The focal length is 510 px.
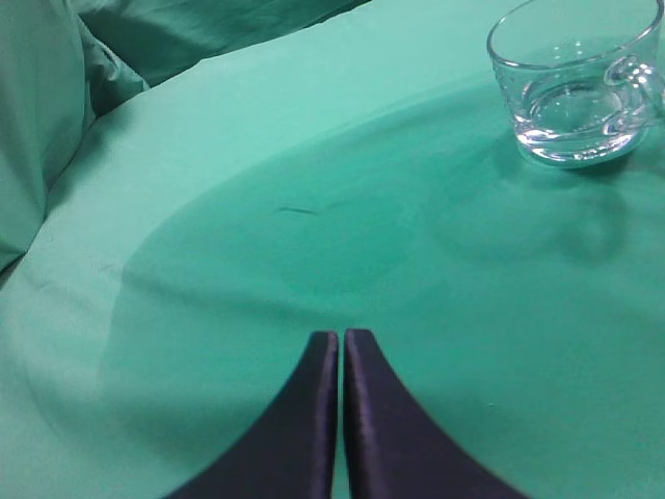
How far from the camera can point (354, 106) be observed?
44.4 centimetres

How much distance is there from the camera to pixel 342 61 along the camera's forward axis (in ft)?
1.683

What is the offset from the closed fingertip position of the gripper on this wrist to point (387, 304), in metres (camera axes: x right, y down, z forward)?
(0.027, 0.004, 0.161)

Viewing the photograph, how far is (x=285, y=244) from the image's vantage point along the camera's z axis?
1.146 feet

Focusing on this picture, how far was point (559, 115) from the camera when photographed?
0.283m

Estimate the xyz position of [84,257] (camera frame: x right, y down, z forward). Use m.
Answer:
(-0.209, 0.021, 0.434)

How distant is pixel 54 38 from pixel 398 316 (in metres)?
0.457

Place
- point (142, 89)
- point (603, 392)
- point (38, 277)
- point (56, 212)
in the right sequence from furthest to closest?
point (142, 89) → point (56, 212) → point (38, 277) → point (603, 392)

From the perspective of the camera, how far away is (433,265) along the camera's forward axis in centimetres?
28.8

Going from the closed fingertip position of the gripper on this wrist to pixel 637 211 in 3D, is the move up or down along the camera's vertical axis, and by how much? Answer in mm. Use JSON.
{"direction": "up", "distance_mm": 46}

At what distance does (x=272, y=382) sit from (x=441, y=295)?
0.100 metres

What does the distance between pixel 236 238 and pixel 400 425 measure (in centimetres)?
30.7

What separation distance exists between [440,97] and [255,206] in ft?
0.552

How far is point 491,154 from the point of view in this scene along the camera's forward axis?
336 mm

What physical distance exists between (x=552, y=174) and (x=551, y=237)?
0.052 m

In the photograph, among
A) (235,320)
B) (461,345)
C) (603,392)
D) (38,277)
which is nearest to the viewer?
(603,392)

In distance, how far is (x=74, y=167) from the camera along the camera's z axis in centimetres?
56.3

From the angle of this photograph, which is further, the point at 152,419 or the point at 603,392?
the point at 152,419

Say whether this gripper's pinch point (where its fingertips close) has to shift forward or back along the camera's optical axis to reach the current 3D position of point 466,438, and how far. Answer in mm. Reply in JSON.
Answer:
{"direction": "forward", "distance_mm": 94}

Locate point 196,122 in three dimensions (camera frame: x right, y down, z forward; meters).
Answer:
(-0.142, -0.116, 0.537)

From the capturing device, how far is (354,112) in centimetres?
43.5

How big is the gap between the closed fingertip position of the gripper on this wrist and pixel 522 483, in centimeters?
11.7

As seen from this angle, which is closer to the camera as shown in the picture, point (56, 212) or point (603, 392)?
point (603, 392)

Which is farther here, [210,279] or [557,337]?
[210,279]

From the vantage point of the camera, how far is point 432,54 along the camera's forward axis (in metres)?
0.456

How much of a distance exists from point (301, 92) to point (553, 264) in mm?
319

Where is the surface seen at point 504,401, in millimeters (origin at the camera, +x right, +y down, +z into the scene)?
(73, 72, 218)
